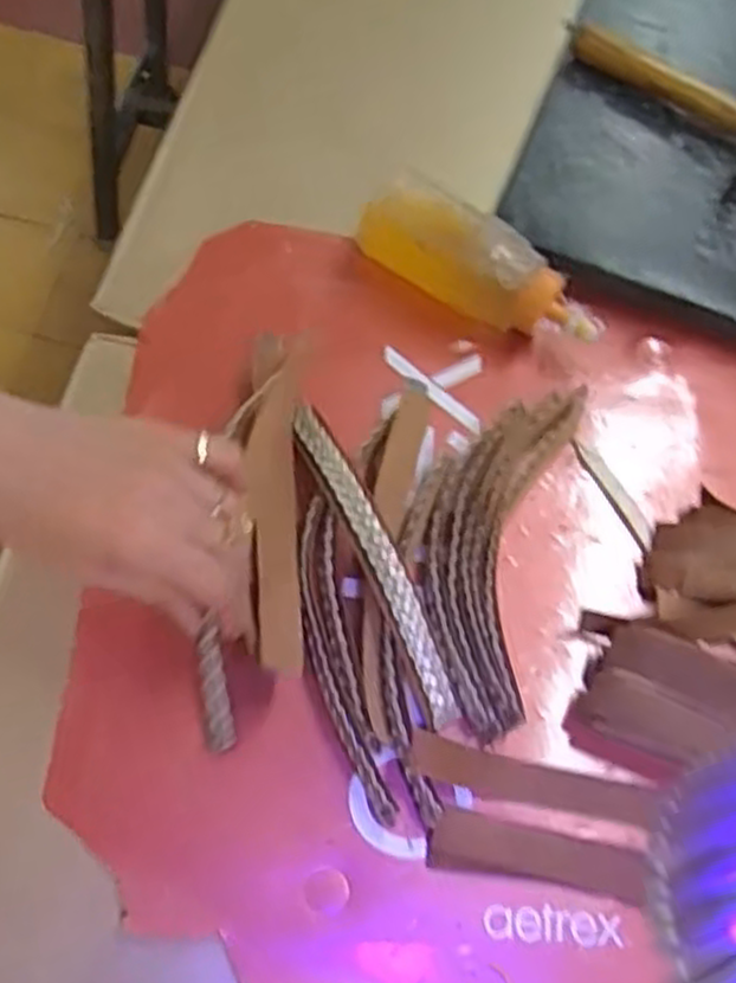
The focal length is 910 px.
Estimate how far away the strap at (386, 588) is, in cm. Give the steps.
Opposite edges: (300, 404), (457, 727)
Actual span: about 17.2 cm
Span in the image = sqrt((457 - 300)^2 + (727 - 404)^2) = 359 px
Distance from the camera = focal length * actual span / span in the image = 910 * 17.2 / 359 = 43.6 cm
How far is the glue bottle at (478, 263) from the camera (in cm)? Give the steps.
Opposite edges: (371, 203), (594, 340)
Actual span: about 14.5 cm
Span in the image = sqrt((594 - 371)^2 + (340 - 203)^2) = 262 px
Distance from the camera = focal length * actual span / span in the image = 910 * 14.5 / 262 = 50.4 cm
